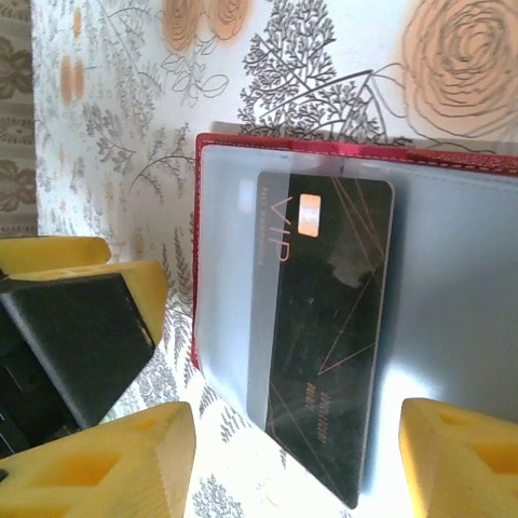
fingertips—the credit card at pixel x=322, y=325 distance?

I'd put it at 3.3 centimeters.

